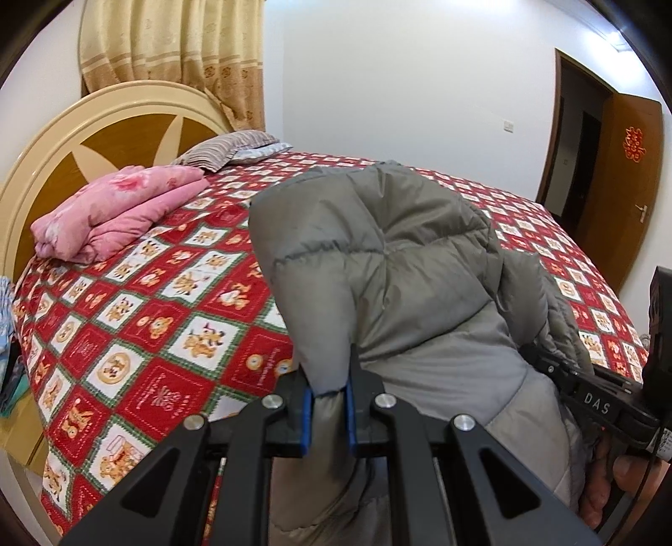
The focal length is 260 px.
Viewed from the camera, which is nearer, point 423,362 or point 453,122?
point 423,362

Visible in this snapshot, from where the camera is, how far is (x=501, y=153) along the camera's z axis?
160.9 centimetres

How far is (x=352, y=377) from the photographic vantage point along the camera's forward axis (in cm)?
9.2

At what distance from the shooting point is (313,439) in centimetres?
8.5

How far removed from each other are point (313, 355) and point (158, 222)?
65.9cm

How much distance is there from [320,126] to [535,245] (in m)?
2.070

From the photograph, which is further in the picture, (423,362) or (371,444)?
(423,362)

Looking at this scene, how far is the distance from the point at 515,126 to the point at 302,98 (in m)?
1.910

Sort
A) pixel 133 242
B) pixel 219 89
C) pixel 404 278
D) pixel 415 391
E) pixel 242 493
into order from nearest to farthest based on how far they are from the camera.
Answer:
pixel 242 493 → pixel 415 391 → pixel 404 278 → pixel 133 242 → pixel 219 89

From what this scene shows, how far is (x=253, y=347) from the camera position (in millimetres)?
294

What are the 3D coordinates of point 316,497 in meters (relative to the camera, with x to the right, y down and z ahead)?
(-0.005, 0.082, 0.075)

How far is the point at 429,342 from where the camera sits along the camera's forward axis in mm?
127

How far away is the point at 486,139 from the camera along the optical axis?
1596 mm

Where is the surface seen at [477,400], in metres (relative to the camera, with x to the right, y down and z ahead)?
(0.074, 0.057, 0.103)

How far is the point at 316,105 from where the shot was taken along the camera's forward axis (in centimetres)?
189.3

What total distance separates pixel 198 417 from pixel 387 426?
0.189 ft

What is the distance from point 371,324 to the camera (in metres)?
0.121

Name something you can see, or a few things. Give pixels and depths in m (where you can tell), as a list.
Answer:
- headboard (55,139)
- red bear-print bedspread (168,319): 0.309 m
- folded pink quilt (118,210): 0.456 m
